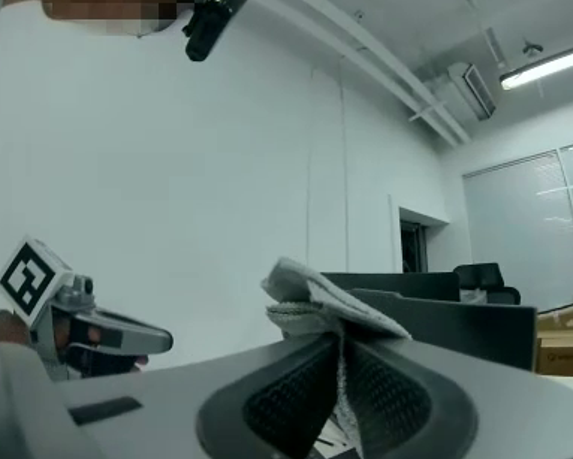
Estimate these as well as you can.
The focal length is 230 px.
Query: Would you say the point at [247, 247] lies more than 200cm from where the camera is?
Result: No.
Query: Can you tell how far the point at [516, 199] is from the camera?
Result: 168.2cm.
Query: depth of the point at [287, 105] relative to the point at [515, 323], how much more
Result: 129.8cm.
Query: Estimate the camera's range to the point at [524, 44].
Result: 118.4cm.
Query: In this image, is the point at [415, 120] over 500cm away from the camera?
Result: No.
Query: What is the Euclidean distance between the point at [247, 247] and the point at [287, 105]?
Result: 99.3cm.
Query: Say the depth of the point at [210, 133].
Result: 118.7cm.
